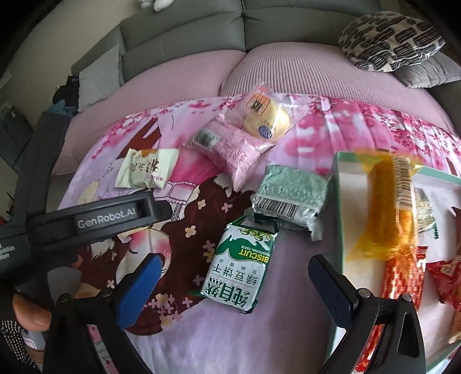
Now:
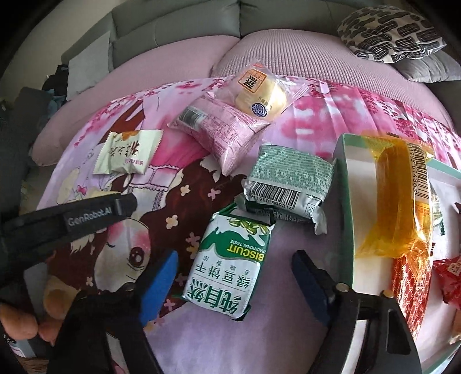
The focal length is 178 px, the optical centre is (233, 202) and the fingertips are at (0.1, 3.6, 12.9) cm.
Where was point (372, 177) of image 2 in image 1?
[365, 189]
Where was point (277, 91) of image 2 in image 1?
[281, 114]
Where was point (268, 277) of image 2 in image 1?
[273, 276]
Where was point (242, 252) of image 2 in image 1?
[251, 255]
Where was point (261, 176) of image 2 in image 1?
[266, 192]
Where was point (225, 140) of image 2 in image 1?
[236, 161]
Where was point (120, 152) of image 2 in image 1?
[140, 168]
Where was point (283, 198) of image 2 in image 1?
[285, 211]
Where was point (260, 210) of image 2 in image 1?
[266, 221]
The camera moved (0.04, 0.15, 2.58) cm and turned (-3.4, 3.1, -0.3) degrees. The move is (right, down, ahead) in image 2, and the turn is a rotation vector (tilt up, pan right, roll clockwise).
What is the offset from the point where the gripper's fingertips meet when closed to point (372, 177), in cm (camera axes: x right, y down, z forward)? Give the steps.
Match in image 1: (365, 189)
Lens distortion: too large to triangulate
Depth ≈ 12.8 cm
Right of the camera ≈ 13.0 cm
Down from the camera ≈ -2.4 cm
Offset = (right, down, depth) - fingertips = (13.0, -2.4, 12.8) - (0.1, 3.6, 12.9) = (12.9, -6.0, -0.1) cm
Between the fingers? no
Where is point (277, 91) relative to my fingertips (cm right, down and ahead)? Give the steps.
Match in image 1: (281, 114)
Lens distortion: too large to triangulate
Depth ≈ 14.9 cm
Right of the camera ≈ 4.4 cm
Down from the camera ≈ -11.2 cm
Offset = (right, down, depth) - fingertips = (4.4, -11.2, 14.9) - (0.1, 3.6, 12.9) = (4.3, -14.8, 2.0) cm
Between the fingers? no
